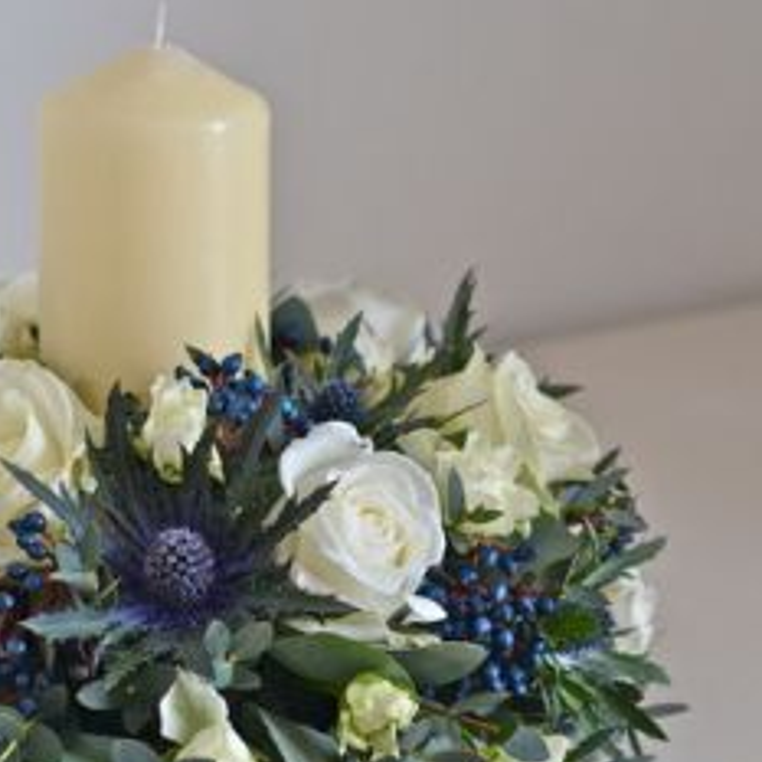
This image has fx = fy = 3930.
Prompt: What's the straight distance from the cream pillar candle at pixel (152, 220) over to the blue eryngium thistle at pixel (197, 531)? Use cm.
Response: 11.6 centimetres

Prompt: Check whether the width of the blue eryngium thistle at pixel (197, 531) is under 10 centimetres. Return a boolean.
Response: true

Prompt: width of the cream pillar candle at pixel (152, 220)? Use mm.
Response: 69 millimetres

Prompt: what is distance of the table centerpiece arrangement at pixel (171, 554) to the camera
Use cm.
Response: 112.3 centimetres

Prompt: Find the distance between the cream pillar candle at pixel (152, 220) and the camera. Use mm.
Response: 1199 millimetres

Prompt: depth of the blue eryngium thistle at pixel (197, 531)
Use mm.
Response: 1132 millimetres

